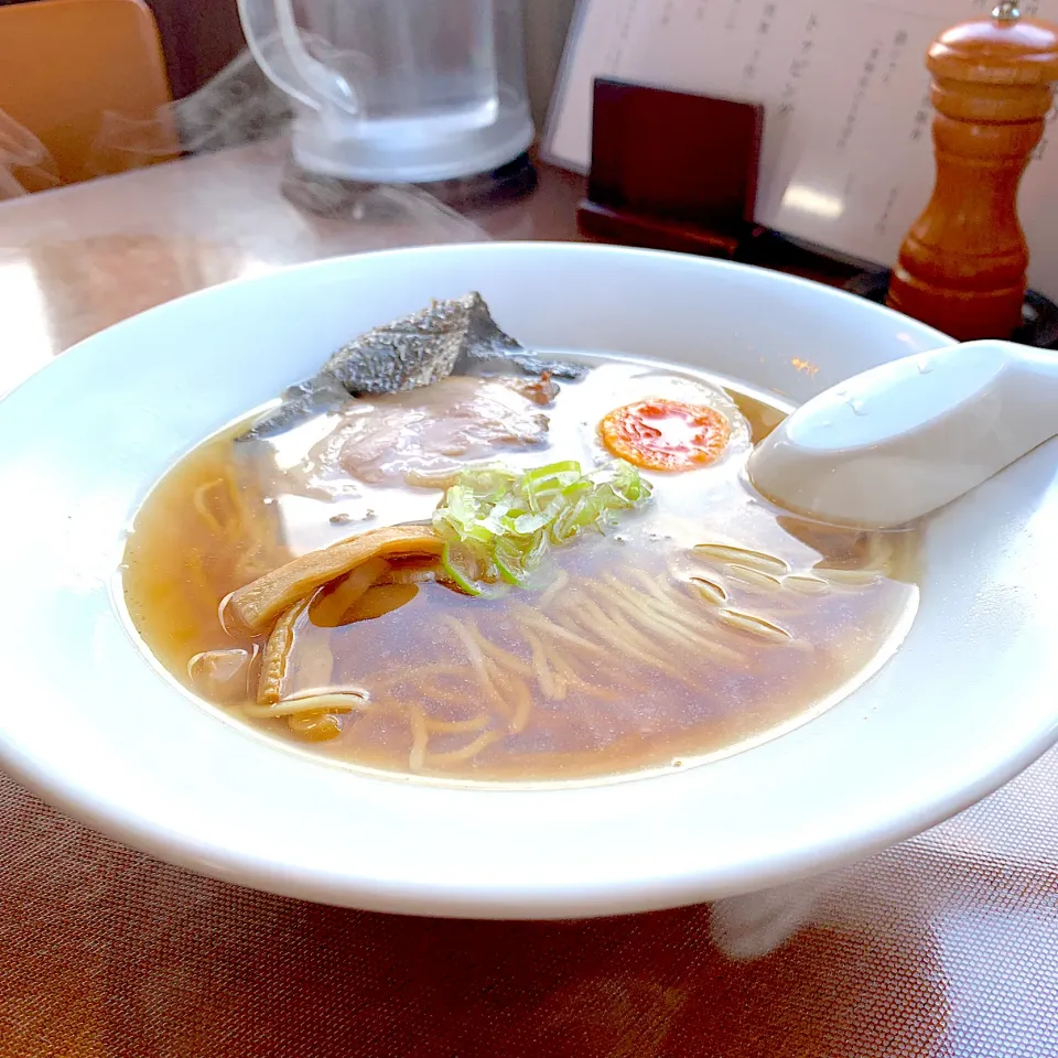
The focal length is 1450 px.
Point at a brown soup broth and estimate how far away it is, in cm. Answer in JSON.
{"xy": [553, 639], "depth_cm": 33.2}
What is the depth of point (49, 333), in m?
0.443
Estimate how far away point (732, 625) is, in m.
0.332
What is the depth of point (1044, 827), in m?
0.290
